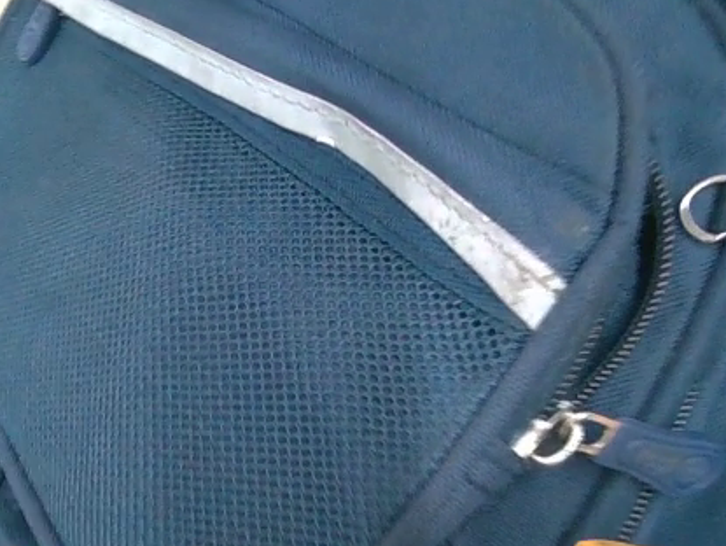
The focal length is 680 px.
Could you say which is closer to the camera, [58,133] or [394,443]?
[394,443]

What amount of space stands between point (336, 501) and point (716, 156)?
0.10m

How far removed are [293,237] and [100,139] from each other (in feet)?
0.24

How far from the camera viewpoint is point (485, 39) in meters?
0.14

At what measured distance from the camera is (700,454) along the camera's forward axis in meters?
0.13

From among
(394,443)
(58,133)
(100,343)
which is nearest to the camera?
(394,443)

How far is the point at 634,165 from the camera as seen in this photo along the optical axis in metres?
0.12

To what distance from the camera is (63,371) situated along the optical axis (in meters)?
0.15

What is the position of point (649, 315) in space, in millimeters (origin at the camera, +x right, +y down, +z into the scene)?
(54, 8, 133)

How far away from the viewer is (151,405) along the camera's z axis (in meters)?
0.14

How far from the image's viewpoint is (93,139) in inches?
7.09

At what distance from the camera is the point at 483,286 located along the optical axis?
119 millimetres

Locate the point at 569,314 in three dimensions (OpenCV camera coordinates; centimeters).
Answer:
(3.3, 0.7, 11.3)

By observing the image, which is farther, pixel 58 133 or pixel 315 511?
pixel 58 133

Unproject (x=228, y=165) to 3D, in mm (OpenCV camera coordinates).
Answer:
(-30, -24, 151)

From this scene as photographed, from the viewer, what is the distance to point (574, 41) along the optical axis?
0.427 feet

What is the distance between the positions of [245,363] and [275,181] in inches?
1.55

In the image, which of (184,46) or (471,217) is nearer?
(471,217)

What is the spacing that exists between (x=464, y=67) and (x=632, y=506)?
91 mm

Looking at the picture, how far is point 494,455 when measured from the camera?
0.371 feet

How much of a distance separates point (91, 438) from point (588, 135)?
0.383ft

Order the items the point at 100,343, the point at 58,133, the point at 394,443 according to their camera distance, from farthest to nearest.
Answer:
1. the point at 58,133
2. the point at 100,343
3. the point at 394,443

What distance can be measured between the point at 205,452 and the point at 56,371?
5.1 cm
